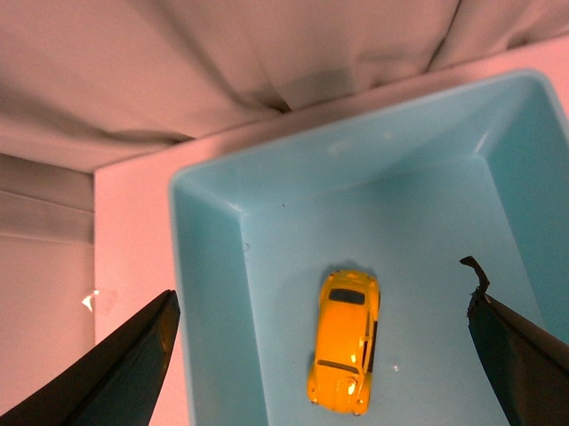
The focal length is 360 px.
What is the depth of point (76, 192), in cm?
36.8
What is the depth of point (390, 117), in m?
0.21
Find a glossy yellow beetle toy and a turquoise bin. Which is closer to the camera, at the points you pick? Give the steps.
Glossy yellow beetle toy: pixel (339, 386), depth ≈ 23.9 cm
Turquoise bin: pixel (394, 193), depth ≈ 29.2 cm
Depths: 23.9 < 29.2
Closer: glossy yellow beetle toy
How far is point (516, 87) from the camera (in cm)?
20.0
